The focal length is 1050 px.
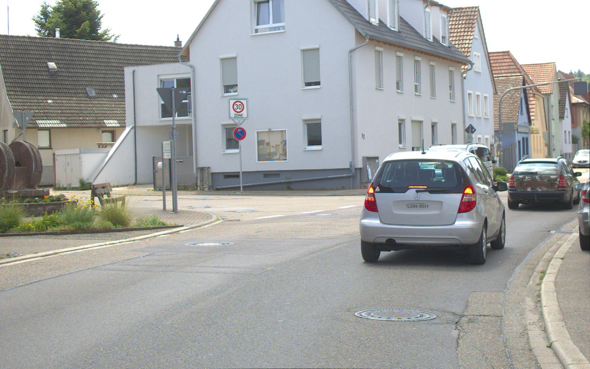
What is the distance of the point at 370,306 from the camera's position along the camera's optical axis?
430 inches

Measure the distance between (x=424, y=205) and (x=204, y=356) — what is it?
6713 mm

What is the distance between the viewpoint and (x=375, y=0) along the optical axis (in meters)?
46.4

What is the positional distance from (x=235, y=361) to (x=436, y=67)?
46177 millimetres

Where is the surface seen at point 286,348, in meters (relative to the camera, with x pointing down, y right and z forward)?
(1.35, -0.06, 8.56)

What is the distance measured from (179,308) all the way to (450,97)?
150ft

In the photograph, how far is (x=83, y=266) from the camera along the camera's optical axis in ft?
47.9

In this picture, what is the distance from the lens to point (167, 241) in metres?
18.7

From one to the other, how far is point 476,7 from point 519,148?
44.1ft

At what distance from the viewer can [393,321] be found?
981cm

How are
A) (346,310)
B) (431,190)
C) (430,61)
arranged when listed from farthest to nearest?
1. (430,61)
2. (431,190)
3. (346,310)

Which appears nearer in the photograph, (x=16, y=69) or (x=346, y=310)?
(x=346, y=310)

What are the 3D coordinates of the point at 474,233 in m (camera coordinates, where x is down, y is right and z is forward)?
(0.70, 2.43, 14.08)

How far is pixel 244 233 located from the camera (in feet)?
68.3

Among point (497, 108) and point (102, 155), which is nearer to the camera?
point (102, 155)

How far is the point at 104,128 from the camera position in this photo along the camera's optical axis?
217 feet

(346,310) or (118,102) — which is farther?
(118,102)

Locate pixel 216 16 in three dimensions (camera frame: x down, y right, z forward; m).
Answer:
(-7.51, -3.54, 48.42)

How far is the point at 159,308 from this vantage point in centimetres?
1075

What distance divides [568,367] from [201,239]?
12044mm

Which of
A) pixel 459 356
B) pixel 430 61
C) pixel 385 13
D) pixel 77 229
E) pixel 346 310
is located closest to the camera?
pixel 459 356

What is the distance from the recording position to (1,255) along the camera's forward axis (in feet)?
52.0

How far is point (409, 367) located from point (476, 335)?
65.4 inches
